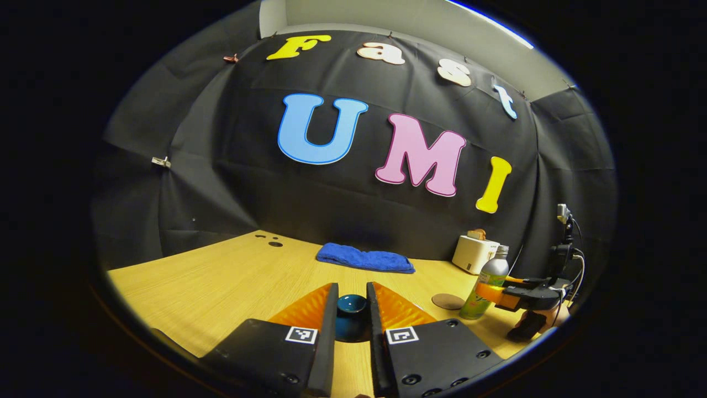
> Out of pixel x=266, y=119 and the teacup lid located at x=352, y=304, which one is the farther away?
pixel x=266, y=119
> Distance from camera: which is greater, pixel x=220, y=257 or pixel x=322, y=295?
pixel x=220, y=257
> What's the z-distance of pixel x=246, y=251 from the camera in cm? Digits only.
44.8
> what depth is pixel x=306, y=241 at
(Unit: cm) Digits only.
74.6
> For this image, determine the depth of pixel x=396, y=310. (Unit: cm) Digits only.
8.5
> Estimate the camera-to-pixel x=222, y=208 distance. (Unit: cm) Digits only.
58.9
